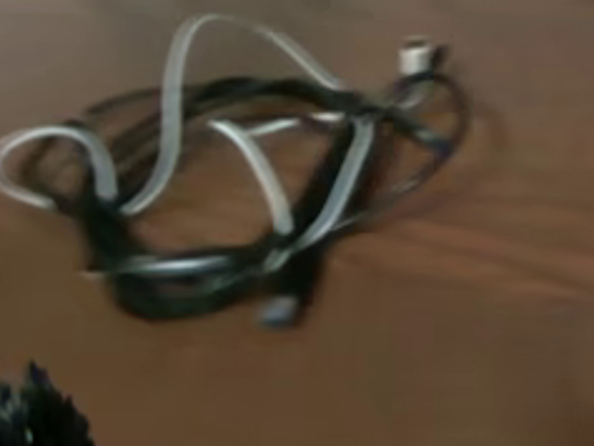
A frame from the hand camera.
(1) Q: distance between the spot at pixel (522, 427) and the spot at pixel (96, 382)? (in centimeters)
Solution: Around 17.9 cm, point to point.
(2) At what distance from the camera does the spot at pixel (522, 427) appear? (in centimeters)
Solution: Around 27.6 cm.
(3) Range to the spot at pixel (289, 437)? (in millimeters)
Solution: I'd estimate 309 mm.
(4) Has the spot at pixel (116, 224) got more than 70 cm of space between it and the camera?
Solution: no
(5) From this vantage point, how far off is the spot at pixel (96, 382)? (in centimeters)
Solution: I'd say 36.3 cm.
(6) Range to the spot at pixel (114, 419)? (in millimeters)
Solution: The depth is 345 mm.
